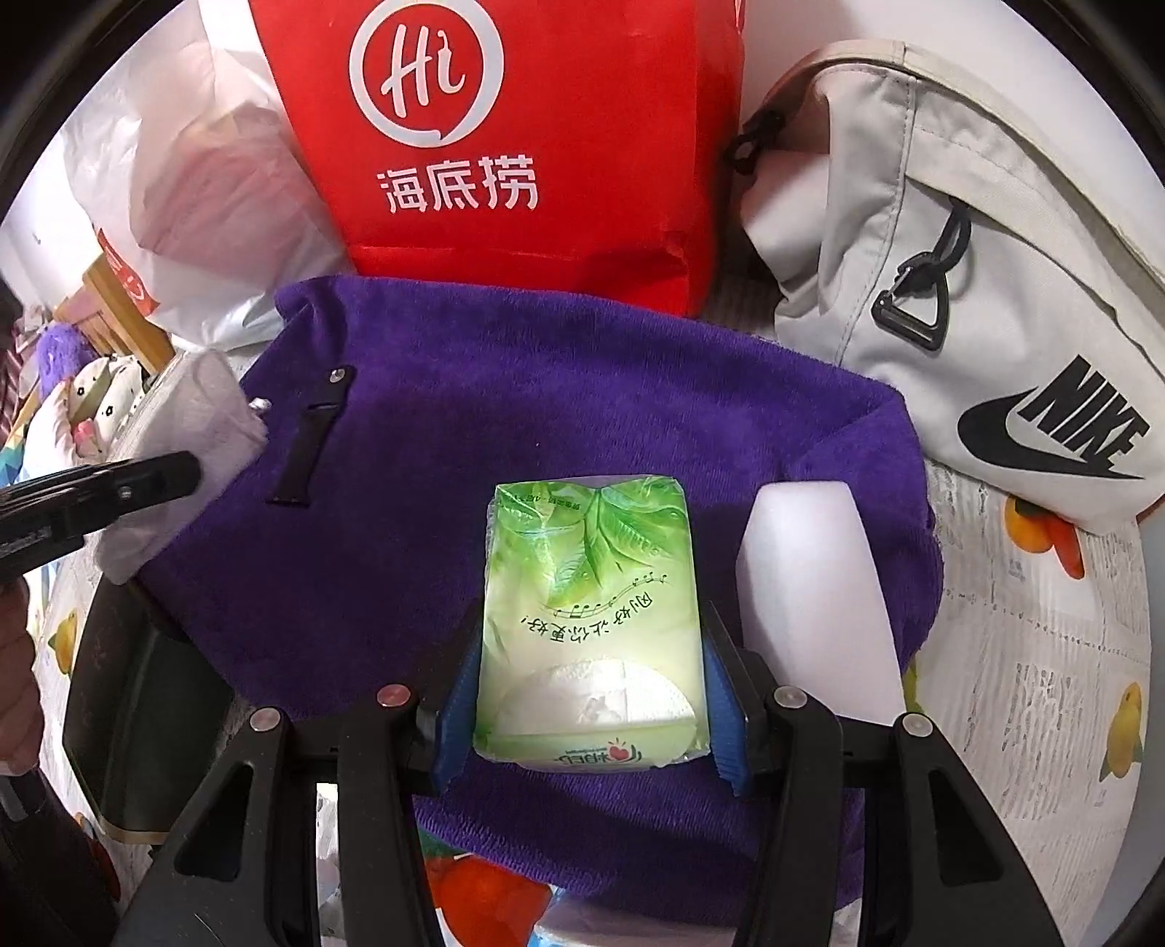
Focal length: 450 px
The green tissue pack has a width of 5.1 centimetres.
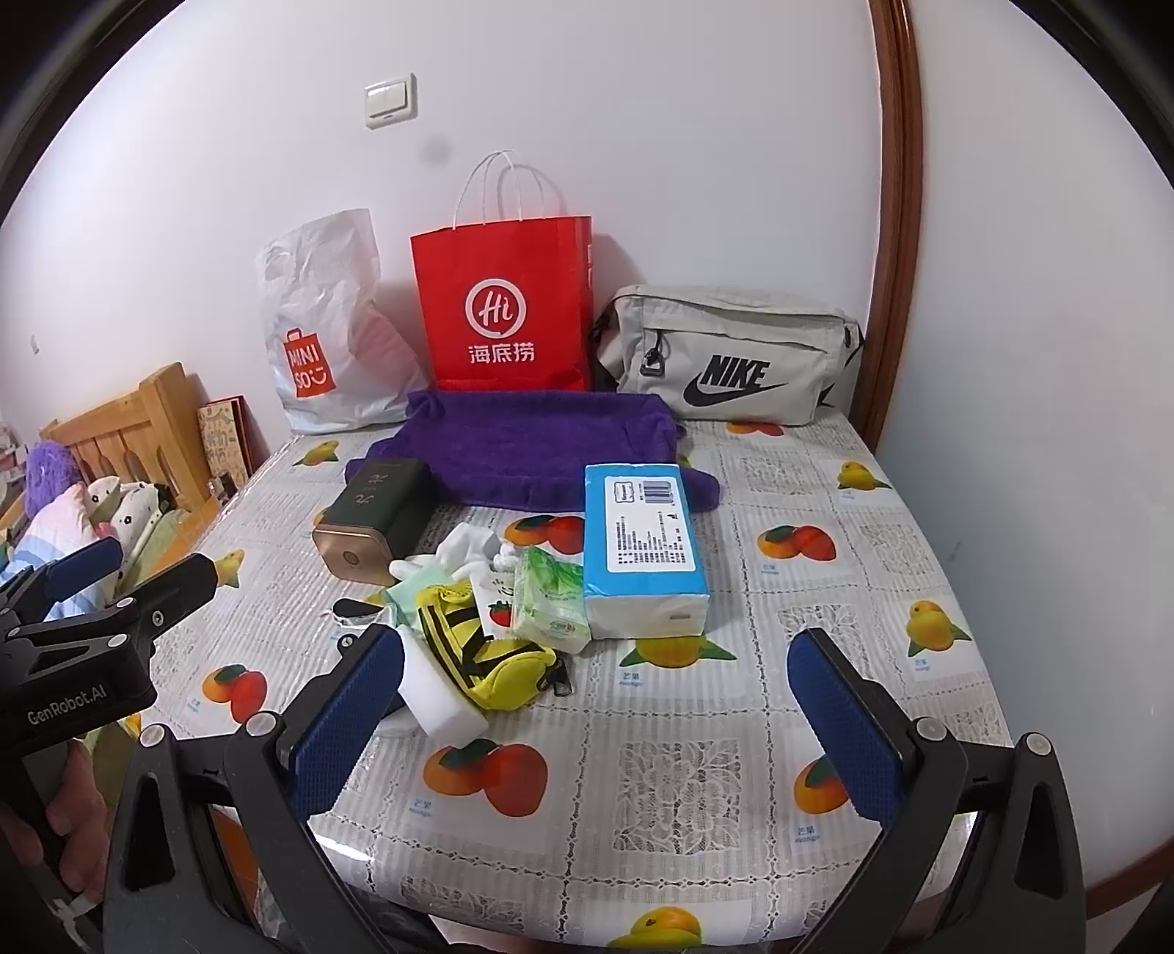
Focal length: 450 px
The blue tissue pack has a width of 8.5 centimetres.
